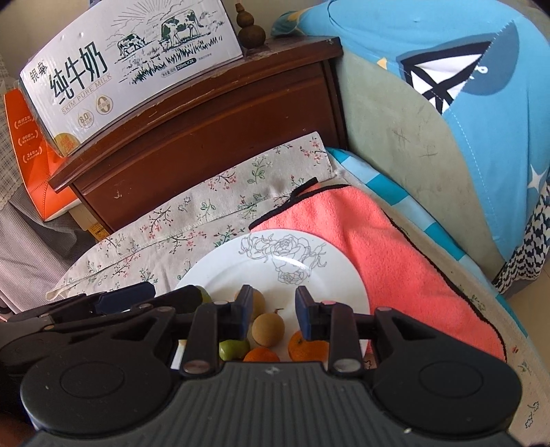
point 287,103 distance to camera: 337mm
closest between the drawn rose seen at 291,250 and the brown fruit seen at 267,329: the brown fruit
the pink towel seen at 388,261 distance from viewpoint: 198mm
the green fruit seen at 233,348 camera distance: 182mm
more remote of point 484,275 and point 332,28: point 332,28
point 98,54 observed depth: 244mm
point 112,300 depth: 173mm
